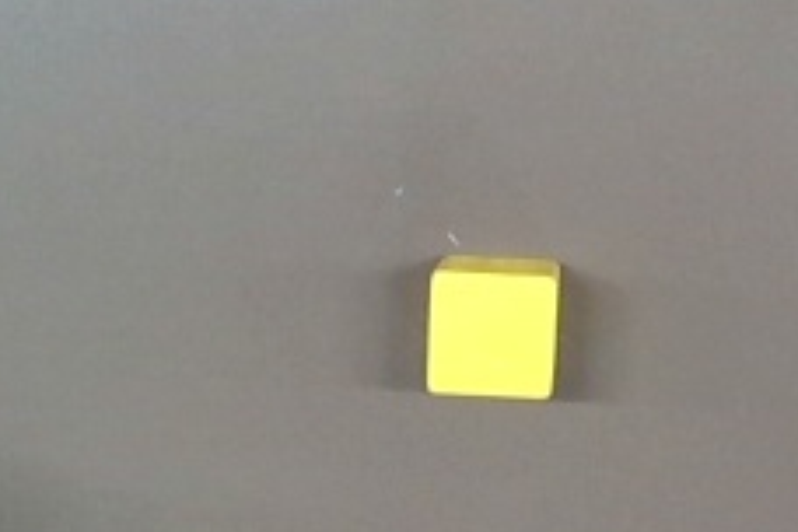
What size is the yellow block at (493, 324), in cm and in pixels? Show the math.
Actual size ≈ 5.6 cm
Edges: (493, 257), (493, 397)
Size in pixels = 397 − 257 = 140 px
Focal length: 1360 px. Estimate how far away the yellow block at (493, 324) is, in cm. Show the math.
Depth = focal length × actual size / size in pixels = 1360 × 5.6 / 140 = 54.4 cm
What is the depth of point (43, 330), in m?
0.588
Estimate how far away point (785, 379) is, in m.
0.585
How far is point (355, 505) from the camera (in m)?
0.601
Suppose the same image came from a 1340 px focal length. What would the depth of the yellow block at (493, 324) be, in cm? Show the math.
Depth = focal length × actual size / size in pixels = 1340 × 5.6 / 140 = 53.6 cm
